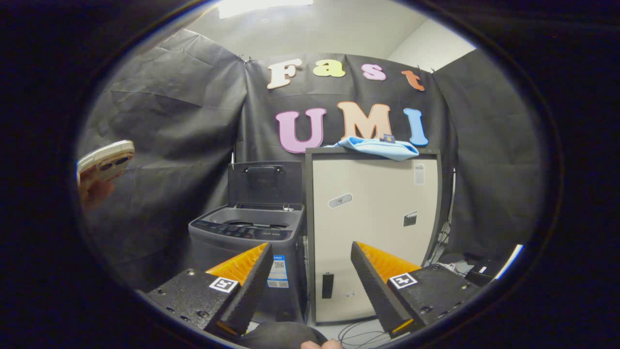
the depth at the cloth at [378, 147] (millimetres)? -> 307
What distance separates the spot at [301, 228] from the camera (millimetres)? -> 479
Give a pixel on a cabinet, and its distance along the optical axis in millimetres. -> [373, 203], 345 millimetres
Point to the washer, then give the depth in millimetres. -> [249, 230], 407 millimetres
